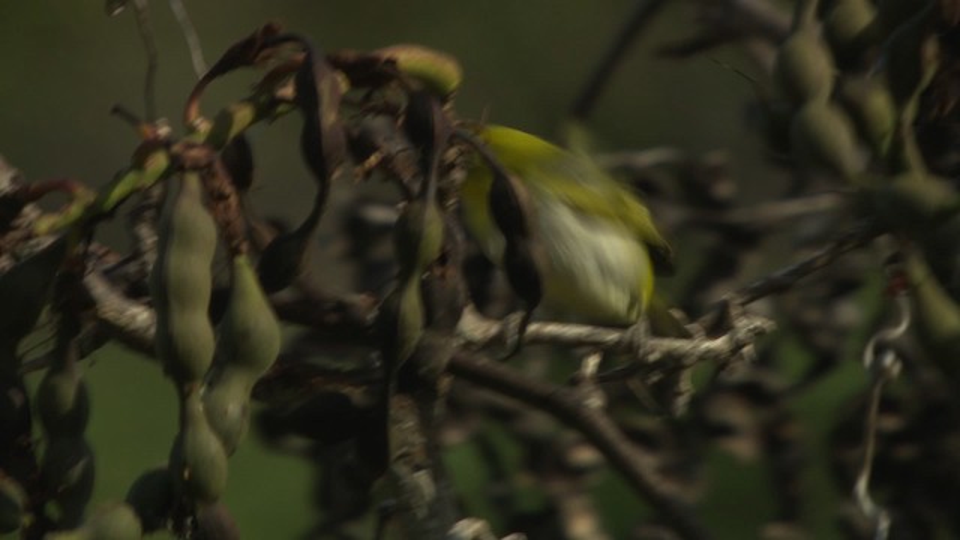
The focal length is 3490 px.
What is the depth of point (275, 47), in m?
0.876
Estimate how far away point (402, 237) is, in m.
0.858
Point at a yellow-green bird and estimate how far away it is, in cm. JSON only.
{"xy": [572, 228], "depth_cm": 109.8}
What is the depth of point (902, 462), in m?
1.220
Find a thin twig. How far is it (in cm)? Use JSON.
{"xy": [617, 339], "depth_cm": 99.9}
